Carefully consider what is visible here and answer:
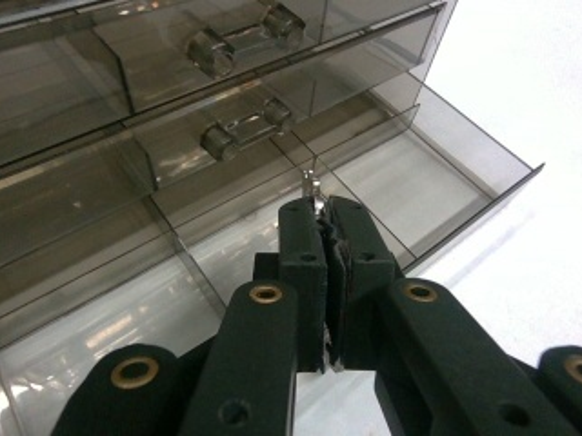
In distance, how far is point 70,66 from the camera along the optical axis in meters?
0.091

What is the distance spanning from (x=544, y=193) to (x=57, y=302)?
9.22 inches

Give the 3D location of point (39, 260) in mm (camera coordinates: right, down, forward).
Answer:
(-101, 17, 155)

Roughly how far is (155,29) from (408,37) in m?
0.120

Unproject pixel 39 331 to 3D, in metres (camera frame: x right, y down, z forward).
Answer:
(-0.092, 0.041, 0.141)

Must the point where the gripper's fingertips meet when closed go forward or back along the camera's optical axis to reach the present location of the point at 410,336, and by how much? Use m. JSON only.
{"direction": "back", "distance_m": 0.051}

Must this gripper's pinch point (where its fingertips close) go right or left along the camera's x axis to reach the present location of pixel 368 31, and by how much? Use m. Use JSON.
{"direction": "right", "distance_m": 0.023}

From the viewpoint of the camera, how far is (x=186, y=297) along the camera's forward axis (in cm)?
15.4

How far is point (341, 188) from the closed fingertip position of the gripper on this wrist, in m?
0.086

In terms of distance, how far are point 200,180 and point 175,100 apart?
7.2 centimetres

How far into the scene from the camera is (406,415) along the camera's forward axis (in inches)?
2.66

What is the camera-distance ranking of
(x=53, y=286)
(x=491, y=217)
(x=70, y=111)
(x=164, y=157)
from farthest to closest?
(x=491, y=217), (x=53, y=286), (x=164, y=157), (x=70, y=111)

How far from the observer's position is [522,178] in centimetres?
16.9

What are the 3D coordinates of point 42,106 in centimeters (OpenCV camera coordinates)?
(-5.9, -2.7, 9.3)

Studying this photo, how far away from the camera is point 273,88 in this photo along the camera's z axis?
0.140 m

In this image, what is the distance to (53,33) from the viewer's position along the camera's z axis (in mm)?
84

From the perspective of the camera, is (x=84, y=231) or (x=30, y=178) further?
(x=84, y=231)

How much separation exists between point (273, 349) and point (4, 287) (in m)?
0.140

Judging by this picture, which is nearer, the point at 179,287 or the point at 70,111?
the point at 70,111

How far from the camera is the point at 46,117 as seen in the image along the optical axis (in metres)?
0.095

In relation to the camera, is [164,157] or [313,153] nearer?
[164,157]

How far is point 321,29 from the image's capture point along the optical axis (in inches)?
5.37

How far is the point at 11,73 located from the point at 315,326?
0.276 ft

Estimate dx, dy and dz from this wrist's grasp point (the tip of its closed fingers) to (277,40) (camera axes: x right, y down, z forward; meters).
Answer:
(-0.011, -0.062, 0.008)

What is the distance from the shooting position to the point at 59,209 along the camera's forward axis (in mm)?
115

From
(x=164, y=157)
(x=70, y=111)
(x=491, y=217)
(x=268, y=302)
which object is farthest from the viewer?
(x=491, y=217)

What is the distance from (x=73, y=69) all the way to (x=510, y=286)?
180 millimetres
